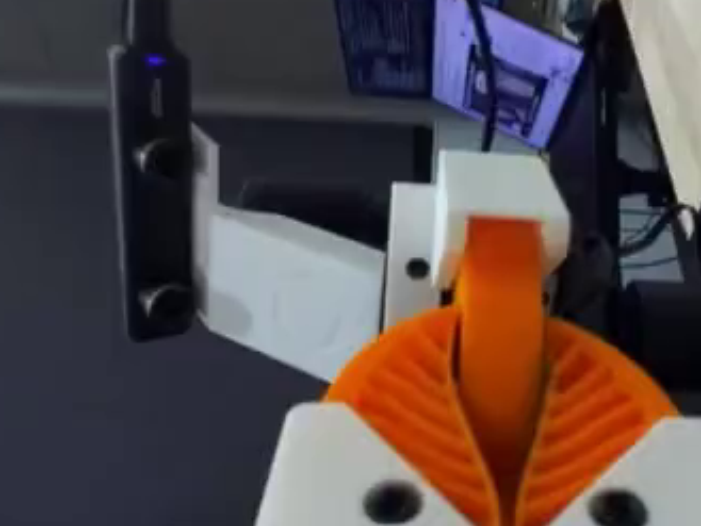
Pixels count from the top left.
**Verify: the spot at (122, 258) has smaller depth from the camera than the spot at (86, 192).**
yes

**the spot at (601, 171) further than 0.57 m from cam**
yes

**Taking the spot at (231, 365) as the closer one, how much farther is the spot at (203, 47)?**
0.58 m, approximately.

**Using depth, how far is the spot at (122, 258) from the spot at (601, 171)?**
roughly 0.62 m

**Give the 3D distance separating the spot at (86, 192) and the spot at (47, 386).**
Approximately 0.81 m.

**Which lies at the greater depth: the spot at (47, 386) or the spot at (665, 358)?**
The spot at (47, 386), by depth.

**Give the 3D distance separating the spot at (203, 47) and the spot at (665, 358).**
3.01 m or so.

